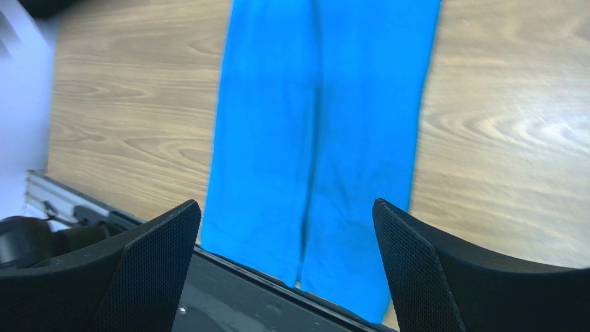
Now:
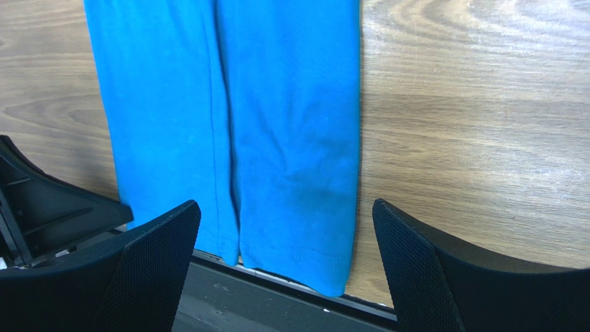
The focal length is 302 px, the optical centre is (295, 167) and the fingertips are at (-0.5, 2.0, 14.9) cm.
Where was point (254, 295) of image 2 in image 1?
[302, 318]
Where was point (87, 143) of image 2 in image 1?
[187, 174]
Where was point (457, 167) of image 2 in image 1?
[481, 230]
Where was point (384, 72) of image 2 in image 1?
[432, 157]
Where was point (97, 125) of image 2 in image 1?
[201, 162]
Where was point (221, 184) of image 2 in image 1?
[295, 222]
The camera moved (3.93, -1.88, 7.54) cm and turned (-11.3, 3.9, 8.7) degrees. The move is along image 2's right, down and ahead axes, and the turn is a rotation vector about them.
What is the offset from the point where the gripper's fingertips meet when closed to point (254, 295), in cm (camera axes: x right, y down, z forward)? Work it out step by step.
Match in image 1: (302, 318)
Lens distortion: small
With the camera's turn undone = (302, 318) rotated by (11.3, -3.9, -8.7) degrees = (298, 248)
Disparity in y = 248 - 295 = -47 px
Pixels from centre = 248 - 167 = 81 px
Depth = (focal length × move down - pixels from centre × move ahead) / disparity = (302 × (-1.88) - 81 × 7.54) / (-47) = (-567.76 - 610.74) / (-47) = -1178.5 / (-47) = 25.1 cm
Right of the camera = (x - centre x) × depth / focal length = (254 - 295) × 25.1 / 302 = -3.4 cm
Down from the camera = (y - centre y) × depth / focal length = (295 - 167) × 25.1 / 302 = 10.6 cm
From the fingertips = (right, down, depth) - fingertips = (-3.4, 10.6, 25.1) - (-0.5, 2.0, 14.9) = (-2.9, 8.6, 10.2) cm
If I closed now, would that point be between the fingertips? no
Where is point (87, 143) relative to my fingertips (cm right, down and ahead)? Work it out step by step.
Match in image 1: (187, 174)
Lens distortion: small
With the camera's turn undone = (187, 174) rotated by (11.3, -3.9, -8.7) degrees = (160, 132)
Disparity in x = 160 - 87 = 73 px
Pixels from centre = 160 - 295 = -135 px
Depth = (focal length × move right - pixels from centre × move ahead) / disparity = (302 × 3.93 - (-135) × 7.54) / 73 = (1186.86 - (-1017.9)) / 73 = 2204.76 / 73 = 30.2 cm
Right of the camera ≈ -21.1 cm
Down from the camera ≈ -2.4 cm
From the fingertips = (right, down, depth) - fingertips = (-21.1, -2.4, 30.2) - (-0.5, 2.0, 14.9) = (-20.6, -4.4, 15.3) cm
If I closed now, would that point be between the fingertips? no
